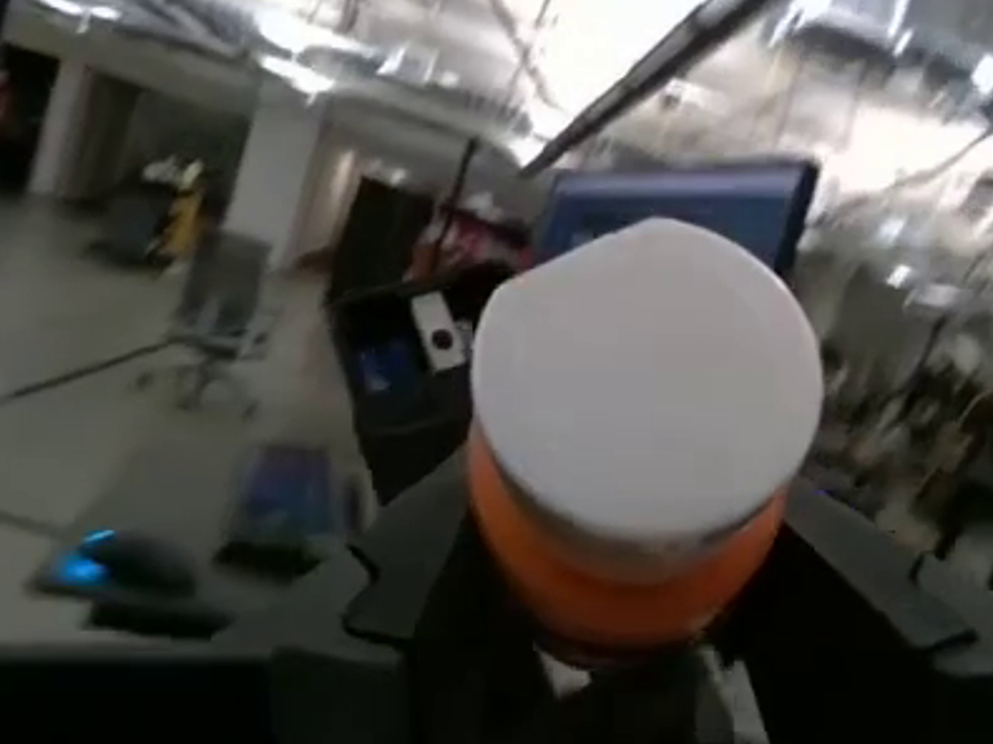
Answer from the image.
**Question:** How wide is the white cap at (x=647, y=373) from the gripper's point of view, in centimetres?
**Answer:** 2.8

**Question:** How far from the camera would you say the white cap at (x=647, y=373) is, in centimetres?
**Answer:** 6.6

